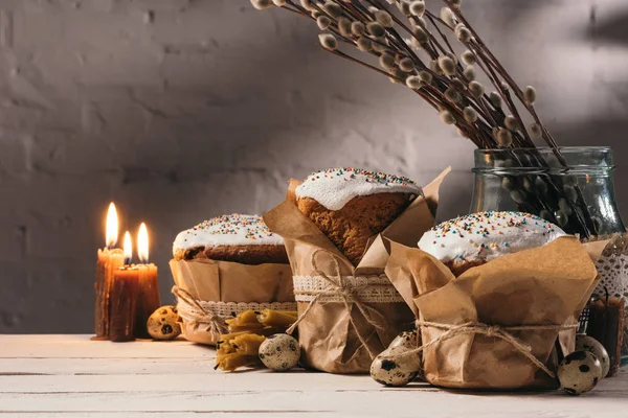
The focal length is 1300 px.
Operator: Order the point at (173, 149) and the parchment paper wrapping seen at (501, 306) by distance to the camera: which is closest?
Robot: The parchment paper wrapping seen at (501, 306)
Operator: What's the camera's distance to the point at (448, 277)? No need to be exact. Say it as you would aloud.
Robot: Nine hundred eighty-one millimetres
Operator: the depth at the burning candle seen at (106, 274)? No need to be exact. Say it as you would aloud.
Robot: One thousand three hundred thirty-six millimetres
